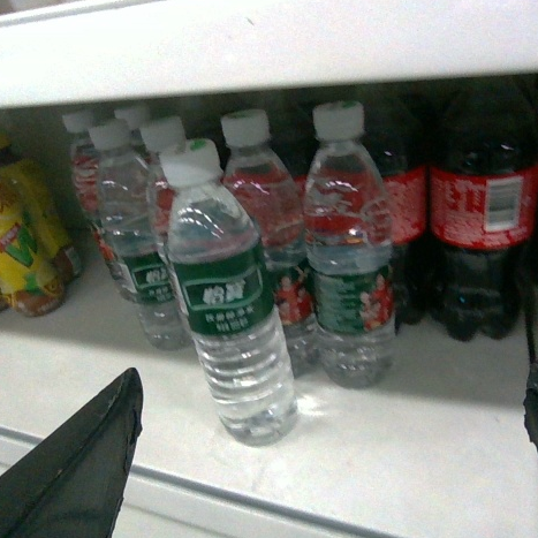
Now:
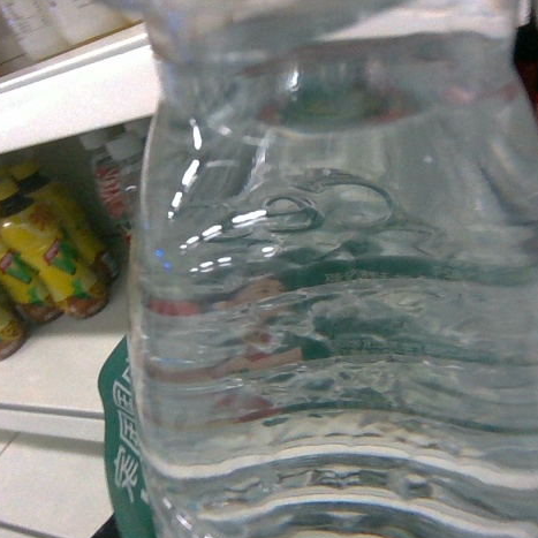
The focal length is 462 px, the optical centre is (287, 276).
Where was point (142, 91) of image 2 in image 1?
[136, 62]
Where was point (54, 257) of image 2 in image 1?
[9, 244]
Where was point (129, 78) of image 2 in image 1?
[122, 42]
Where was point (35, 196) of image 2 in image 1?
[0, 172]
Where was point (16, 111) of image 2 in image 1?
out of view
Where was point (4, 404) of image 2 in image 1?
out of view
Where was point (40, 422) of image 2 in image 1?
out of view
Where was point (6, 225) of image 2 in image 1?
out of view
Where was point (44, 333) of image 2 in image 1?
out of view
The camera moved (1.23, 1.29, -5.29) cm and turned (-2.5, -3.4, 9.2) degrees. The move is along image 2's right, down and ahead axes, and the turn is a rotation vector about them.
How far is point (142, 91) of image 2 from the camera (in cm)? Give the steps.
In image 1: (136, 62)
Lens distortion: small
With the camera's turn undone = (136, 62) rotated by (2.5, 3.4, -9.2) degrees = (129, 67)
Parallax in y = 67 - 91 = -24 px
Pixels from centre = 67 - 276 = -209 px
Depth = (focal length * move down - pixels from centre * move ahead) / parallax = (462 * 1.29 - (-209) * (-5.29)) / (-24) = (595.98 - 1105.61) / (-24) = -509.63 / (-24) = 21.2 cm
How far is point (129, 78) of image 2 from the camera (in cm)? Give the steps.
In image 1: (122, 42)
Lens distortion: small
With the camera's turn undone = (122, 42) rotated by (2.5, 3.4, -9.2) degrees = (112, 49)
Parallax in y = 49 - 78 = -29 px
Pixels from centre = 49 - 276 = -227 px
Depth = (focal length * move down - pixels from centre * move ahead) / parallax = (462 * 1.29 - (-227) * (-5.29)) / (-29) = (595.98 - 1200.83) / (-29) = -604.85 / (-29) = 20.9 cm
